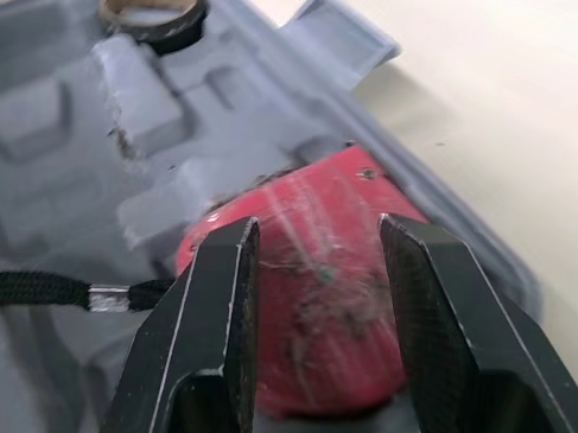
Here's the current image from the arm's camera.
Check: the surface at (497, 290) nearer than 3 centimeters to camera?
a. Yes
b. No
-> b
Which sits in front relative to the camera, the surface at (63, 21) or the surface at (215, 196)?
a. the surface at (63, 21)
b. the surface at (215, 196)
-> b
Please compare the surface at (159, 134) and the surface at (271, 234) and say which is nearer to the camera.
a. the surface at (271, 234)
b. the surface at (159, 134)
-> a
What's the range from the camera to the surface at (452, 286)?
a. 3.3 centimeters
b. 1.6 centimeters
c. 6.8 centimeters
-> c
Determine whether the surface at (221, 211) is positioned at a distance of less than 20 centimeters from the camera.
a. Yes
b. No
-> a
